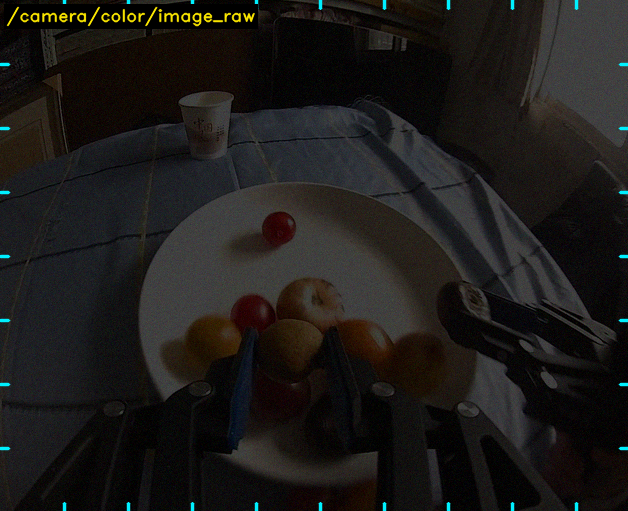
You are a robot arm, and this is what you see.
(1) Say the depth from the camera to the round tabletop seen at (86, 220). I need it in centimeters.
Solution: ~24.9 centimeters
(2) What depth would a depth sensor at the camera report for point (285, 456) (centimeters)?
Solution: ~12.7 centimeters
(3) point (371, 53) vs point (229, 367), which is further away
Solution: Point (371, 53)
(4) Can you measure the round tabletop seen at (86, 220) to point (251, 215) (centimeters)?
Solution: ~20.2 centimeters
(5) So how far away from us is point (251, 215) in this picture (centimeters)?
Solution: ~25.9 centimeters
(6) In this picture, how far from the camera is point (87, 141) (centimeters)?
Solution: ~81.2 centimeters
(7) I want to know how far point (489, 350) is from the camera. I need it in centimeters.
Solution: ~12.5 centimeters
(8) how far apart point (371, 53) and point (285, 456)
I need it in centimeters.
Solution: ~134.8 centimeters
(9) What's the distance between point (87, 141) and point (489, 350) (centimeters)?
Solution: ~131.5 centimeters
